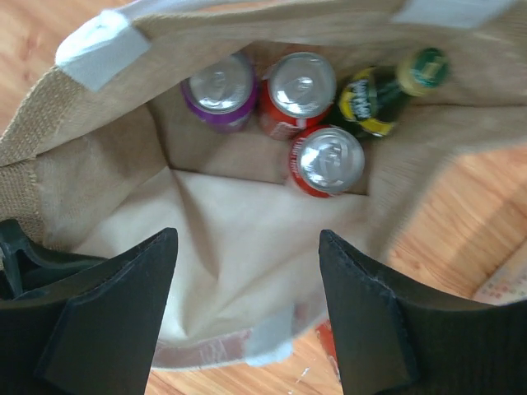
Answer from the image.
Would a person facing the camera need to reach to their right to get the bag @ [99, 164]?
yes
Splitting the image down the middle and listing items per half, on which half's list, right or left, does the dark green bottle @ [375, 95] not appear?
left
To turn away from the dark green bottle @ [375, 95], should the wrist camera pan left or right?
left
